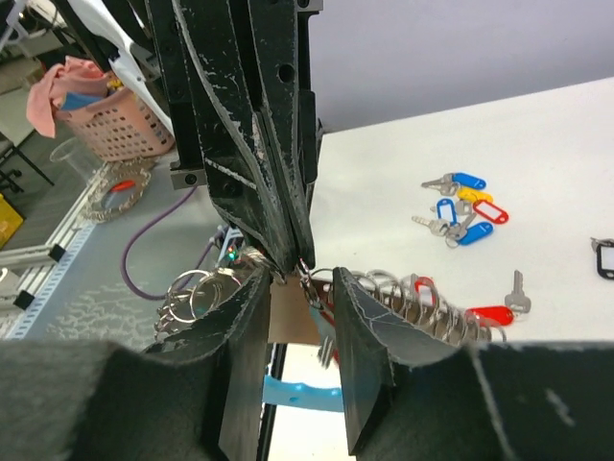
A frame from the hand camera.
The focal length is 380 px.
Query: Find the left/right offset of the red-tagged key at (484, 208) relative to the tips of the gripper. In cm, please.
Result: Right 23.7 centimeters
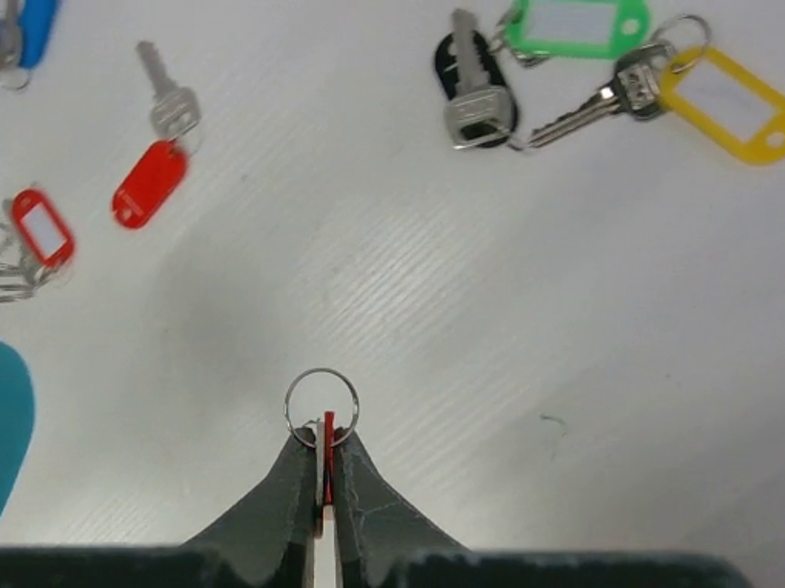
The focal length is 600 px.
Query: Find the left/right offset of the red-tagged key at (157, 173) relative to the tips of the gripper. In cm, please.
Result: Left 8.0 centimeters
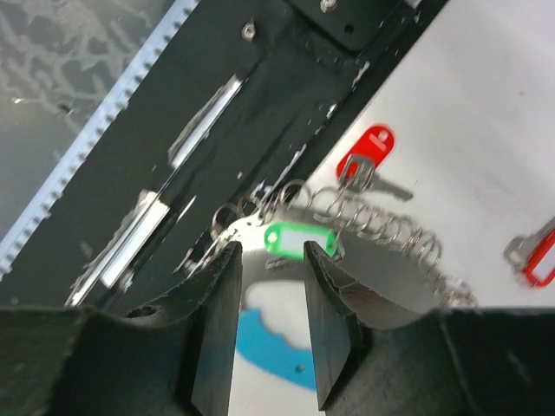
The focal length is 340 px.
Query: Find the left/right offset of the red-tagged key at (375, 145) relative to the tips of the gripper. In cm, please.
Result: Right 6.9 centimeters
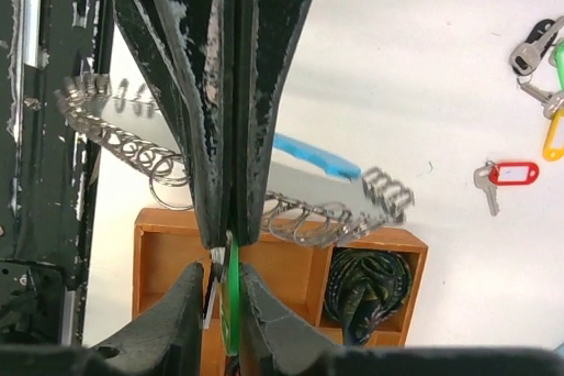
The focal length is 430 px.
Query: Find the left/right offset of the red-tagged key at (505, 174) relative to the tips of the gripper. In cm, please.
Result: Right 27.1 centimeters
